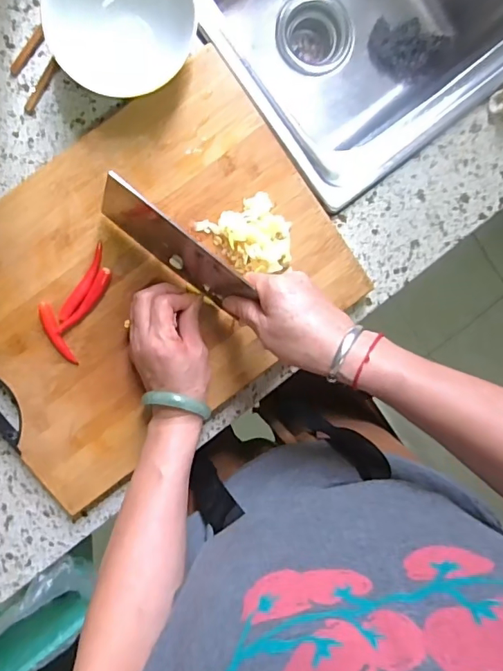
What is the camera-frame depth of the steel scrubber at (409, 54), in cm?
69.3
